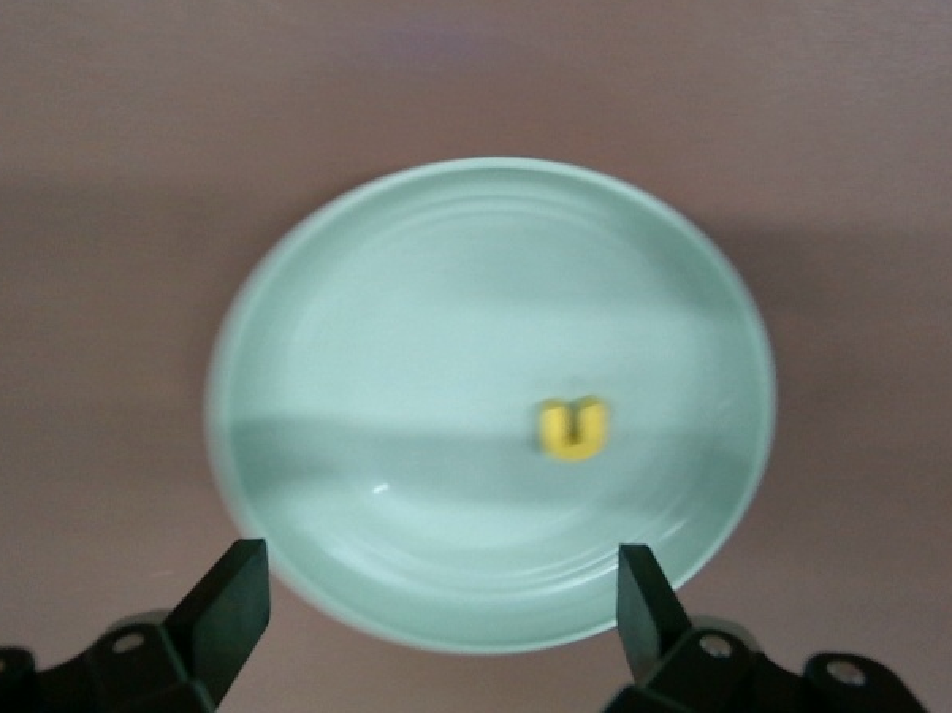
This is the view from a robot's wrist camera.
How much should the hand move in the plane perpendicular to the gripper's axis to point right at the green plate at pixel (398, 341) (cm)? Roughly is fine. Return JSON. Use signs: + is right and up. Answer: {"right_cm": -2, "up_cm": 5}
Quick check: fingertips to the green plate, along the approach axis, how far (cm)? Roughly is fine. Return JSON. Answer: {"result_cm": 7}
